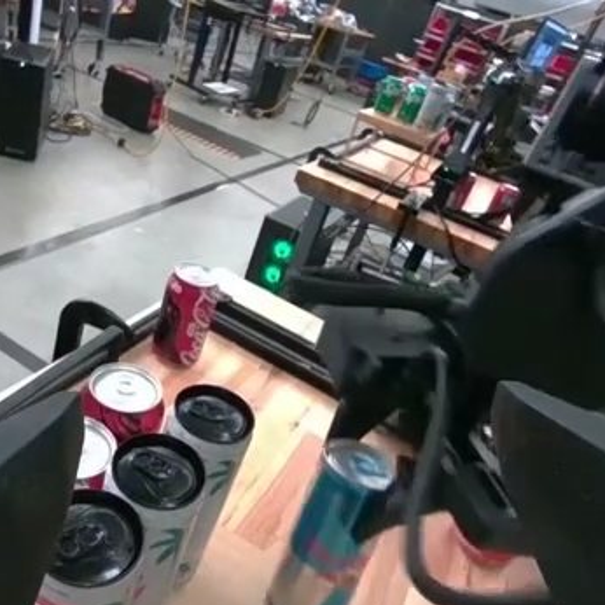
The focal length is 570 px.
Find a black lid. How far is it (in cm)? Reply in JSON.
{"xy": [102, 530], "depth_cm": 27.8}
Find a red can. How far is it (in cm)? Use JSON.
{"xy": [191, 296], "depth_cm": 67.8}
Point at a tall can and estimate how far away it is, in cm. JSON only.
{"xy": [324, 562], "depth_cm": 35.0}
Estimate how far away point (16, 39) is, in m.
3.685
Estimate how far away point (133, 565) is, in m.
0.266
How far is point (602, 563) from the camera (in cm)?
7.5
